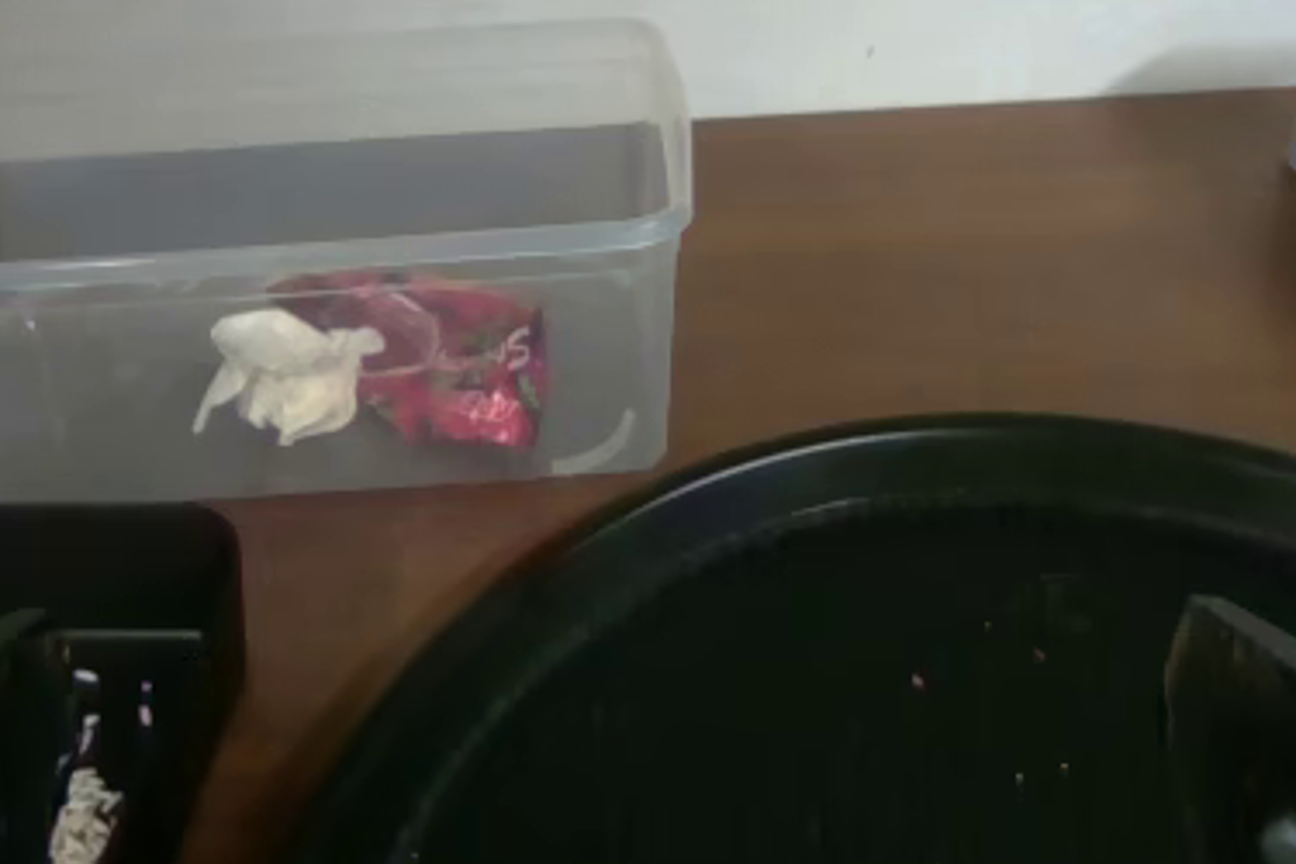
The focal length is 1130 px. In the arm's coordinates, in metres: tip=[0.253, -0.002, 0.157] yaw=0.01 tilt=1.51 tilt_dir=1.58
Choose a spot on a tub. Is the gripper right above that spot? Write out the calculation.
Tub: at (143, 267)
Spot straight below the gripper: below the image
Error right in the image ≈ -0.136 m
Error up in the image ≈ 0.202 m
Image right, in the arm's axes = (cos(yaw), sin(yaw)) = (cos(0.01), sin(0.01)) = (1.000, 0.010)
Image up, in the arm's axes = (-sin(yaw), cos(yaw)) = (-0.010, 1.000)
Move = error right × image right + error up × image up = -0.136 × (1.000, 0.010) + 0.202 × (-0.010, 1.000) = (-0.138, 0.201) m
Target = tip + move = (0.253, -0.002) + (-0.138, 0.201) = (0.115, 0.199) m
Length of the move = √((-0.138)² + 0.201²) = 0.244 m
Lined up (within 0.02 m)? 0.244 ≥ 0.02, so no
